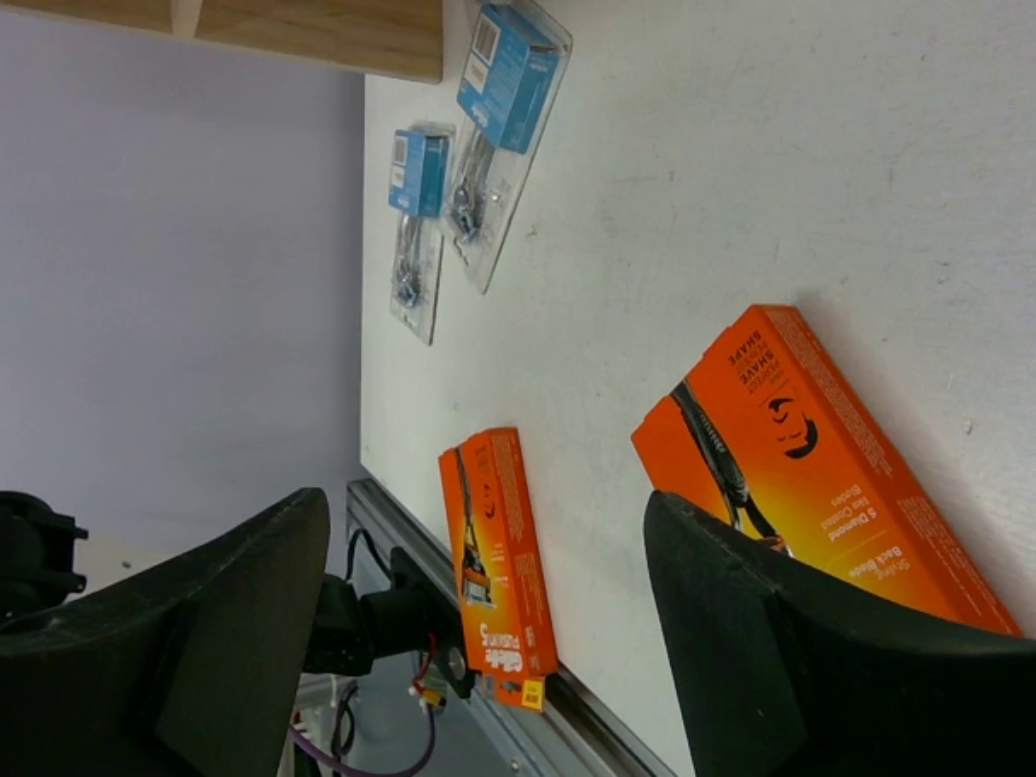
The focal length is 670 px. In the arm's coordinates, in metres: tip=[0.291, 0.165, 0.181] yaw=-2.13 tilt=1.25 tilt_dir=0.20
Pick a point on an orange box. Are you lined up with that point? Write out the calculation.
Orange box: pixel (493, 532)
Going straight down, the gripper lands at: (951, 438)
Gap right in the picture ≈ -0.294 m
Gap up in the picture ≈ -0.109 m
Picture right, in the arm's axes = (cos(yaw), sin(yaw)) = (cos(-2.13), sin(-2.13)) = (-0.531, -0.848)
Picture up, in the arm's axes = (-sin(yaw), cos(yaw)) = (0.848, -0.531)
Move = gap right × picture right + gap up × picture up = -0.294 × (-0.531, -0.848) + (-0.109) × (0.848, -0.531) = (0.064, 0.307) m
Target = tip + move = (0.291, 0.165) + (0.064, 0.307) = (0.355, 0.472) m
Distance to move = √(0.064² + 0.307²) = 0.314 m
Lined up (within 0.02 m)? 0.314 ≥ 0.02, so no
